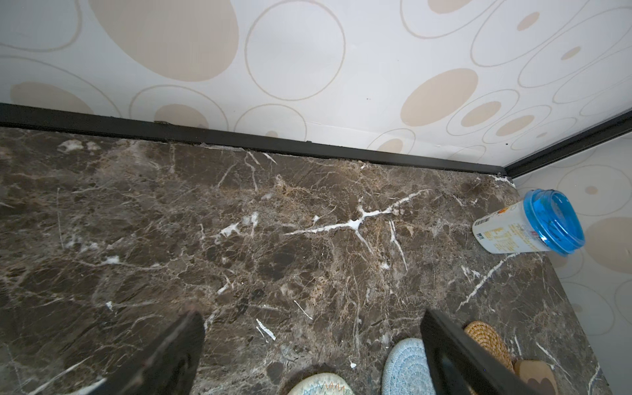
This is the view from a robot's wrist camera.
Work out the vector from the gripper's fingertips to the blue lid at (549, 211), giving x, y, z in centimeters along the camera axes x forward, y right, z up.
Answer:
(21.9, 33.7, 3.1)
